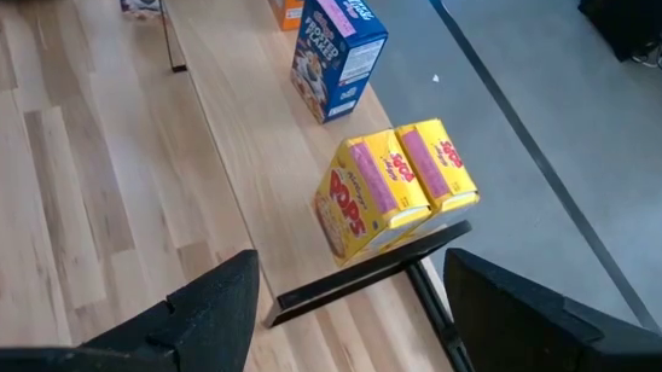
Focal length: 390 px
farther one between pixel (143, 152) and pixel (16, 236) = pixel (143, 152)
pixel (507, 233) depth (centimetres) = 165
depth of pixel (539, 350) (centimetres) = 7
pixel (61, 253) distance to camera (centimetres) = 45
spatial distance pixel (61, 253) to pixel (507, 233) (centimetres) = 160
